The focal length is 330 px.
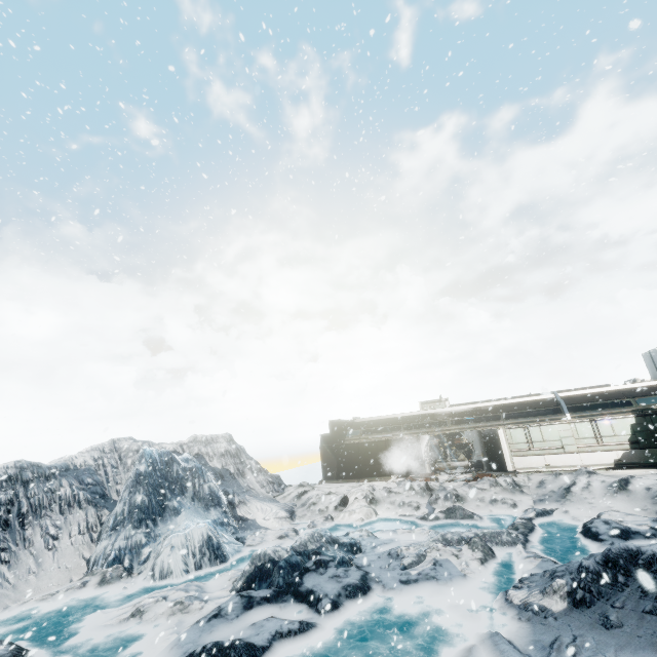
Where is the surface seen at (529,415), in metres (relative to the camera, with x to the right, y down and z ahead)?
(17.42, 7.53, 28.52)

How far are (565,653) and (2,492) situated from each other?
72.5 feet

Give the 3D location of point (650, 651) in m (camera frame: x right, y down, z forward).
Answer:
(5.90, 5.92, 6.02)

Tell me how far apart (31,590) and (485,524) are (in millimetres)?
19320

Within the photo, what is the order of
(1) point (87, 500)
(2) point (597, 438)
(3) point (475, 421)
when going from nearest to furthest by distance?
(1) point (87, 500) → (2) point (597, 438) → (3) point (475, 421)

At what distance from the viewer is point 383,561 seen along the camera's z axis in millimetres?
12148

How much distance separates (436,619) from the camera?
869cm

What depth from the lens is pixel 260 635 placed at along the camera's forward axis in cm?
835

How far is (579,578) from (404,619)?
14.9 feet

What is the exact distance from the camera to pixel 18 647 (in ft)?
29.3

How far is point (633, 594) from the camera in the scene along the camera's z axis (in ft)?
23.3

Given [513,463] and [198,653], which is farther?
[513,463]

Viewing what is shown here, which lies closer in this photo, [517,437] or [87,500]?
[87,500]

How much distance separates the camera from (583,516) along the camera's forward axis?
14.6 metres

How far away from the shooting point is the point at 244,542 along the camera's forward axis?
1620 cm

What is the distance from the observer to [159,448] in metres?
24.3

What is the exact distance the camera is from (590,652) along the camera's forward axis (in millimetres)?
6383

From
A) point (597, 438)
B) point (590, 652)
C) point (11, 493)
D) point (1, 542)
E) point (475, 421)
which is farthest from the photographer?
point (475, 421)

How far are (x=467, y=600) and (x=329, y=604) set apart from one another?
3941 millimetres

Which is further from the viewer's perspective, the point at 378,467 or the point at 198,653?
the point at 378,467

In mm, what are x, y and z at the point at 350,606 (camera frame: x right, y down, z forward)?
(642, 8083, 9562)

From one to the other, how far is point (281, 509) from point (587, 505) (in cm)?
1600

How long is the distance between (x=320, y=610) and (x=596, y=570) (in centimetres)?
714
